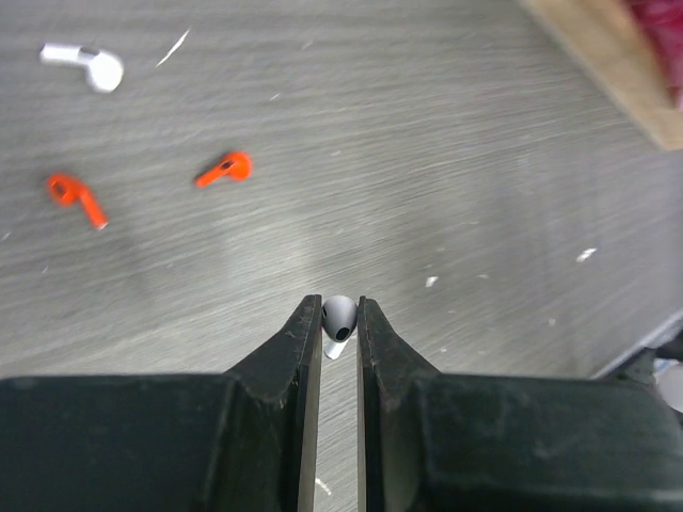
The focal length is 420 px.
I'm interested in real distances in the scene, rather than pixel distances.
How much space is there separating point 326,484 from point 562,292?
311 millimetres

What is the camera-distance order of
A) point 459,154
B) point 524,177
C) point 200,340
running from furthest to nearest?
point 524,177
point 459,154
point 200,340

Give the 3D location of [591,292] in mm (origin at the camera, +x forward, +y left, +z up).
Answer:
(475, -286, -40)

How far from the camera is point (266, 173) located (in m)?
0.26

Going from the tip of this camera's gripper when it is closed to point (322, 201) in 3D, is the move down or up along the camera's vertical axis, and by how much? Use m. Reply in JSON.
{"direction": "up", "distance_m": 0.055}

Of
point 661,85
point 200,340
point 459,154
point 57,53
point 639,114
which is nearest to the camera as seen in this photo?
point 57,53

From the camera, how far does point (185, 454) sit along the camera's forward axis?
31 mm

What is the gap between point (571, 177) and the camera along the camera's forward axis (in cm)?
43.3

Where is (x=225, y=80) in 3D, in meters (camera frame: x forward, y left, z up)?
(0.241, 0.067, 0.102)

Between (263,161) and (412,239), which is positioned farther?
(412,239)

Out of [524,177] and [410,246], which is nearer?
[410,246]

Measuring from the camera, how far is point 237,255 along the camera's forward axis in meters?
0.25

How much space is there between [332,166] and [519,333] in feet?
0.85

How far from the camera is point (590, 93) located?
437 millimetres

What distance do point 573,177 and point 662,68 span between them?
12.6 centimetres

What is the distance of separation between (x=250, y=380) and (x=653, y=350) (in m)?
0.66

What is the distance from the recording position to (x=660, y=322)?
1.902ft

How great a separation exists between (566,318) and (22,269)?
47.4 centimetres

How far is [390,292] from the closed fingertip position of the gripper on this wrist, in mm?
174

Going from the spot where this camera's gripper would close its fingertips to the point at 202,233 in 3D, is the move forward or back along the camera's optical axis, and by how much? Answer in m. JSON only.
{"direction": "forward", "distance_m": 0.092}

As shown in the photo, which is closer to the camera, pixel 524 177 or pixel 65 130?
pixel 65 130

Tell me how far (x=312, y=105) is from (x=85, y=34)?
126 mm

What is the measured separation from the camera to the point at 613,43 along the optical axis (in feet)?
1.26

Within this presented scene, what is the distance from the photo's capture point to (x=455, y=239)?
350 millimetres

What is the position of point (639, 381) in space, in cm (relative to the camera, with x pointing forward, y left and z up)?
(52.8, -38.0, -15.8)

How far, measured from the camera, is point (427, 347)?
1.132 ft

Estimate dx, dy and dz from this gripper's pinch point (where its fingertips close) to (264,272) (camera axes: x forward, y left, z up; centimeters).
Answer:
(11.5, 4.7, 0.8)
